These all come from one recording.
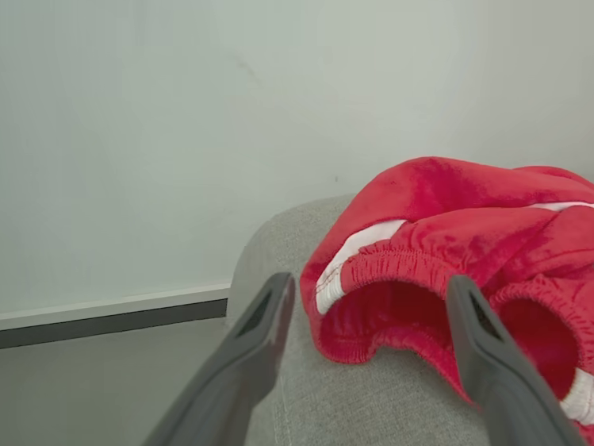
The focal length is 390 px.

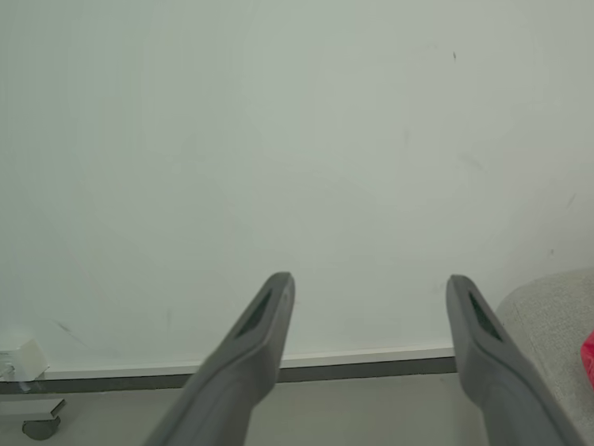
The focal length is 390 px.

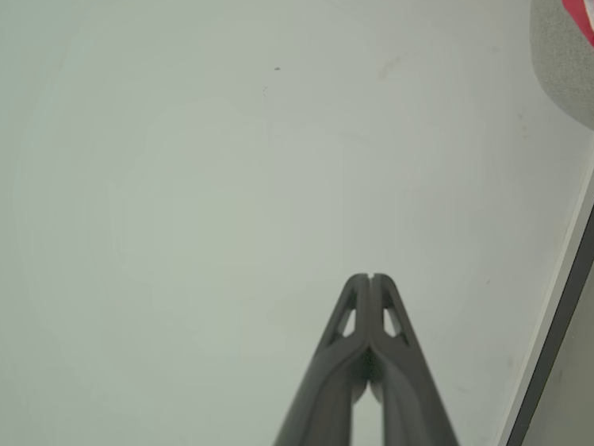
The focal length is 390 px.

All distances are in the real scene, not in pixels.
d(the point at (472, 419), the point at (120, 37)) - 980 mm.
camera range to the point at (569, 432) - 650 mm.
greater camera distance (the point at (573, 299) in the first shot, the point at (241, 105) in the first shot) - The point at (241, 105) in the first shot.
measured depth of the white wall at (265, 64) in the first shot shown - 555 mm.
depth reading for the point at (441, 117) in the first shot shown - 615 mm.
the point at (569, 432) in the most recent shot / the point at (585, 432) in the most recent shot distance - 49 mm.
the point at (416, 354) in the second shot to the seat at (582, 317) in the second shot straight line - 457 mm.
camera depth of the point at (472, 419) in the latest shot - 809 mm.
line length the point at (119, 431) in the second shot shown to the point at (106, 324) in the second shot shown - 227 mm.
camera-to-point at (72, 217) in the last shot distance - 718 mm.
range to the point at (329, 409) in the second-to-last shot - 748 mm.
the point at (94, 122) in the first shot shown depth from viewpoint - 566 mm.
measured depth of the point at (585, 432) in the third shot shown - 607 mm.
